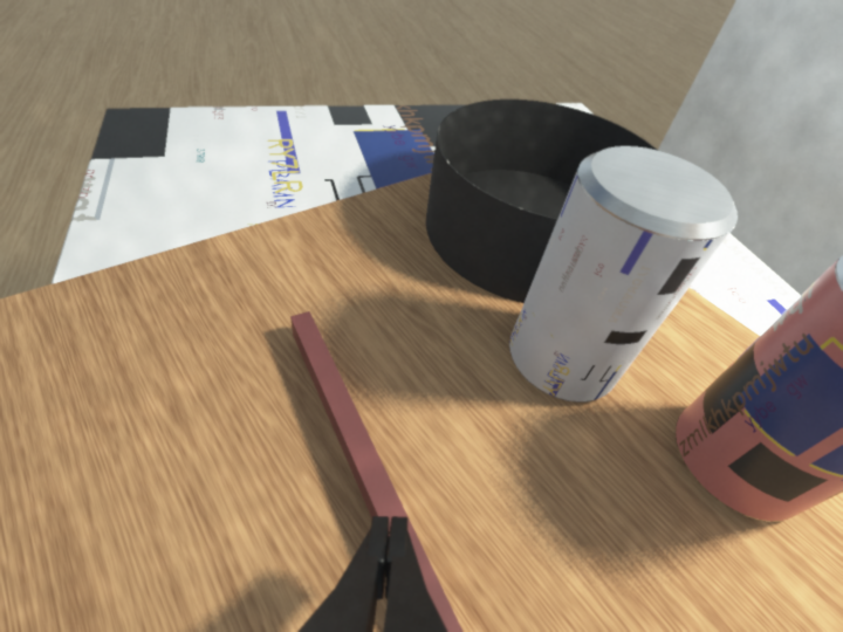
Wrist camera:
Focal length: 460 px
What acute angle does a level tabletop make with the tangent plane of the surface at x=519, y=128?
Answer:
around 89°
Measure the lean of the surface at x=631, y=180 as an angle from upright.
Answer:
around 90°
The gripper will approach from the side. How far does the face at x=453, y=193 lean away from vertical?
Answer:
around 1°
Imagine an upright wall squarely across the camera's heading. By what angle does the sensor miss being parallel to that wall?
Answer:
around 47°
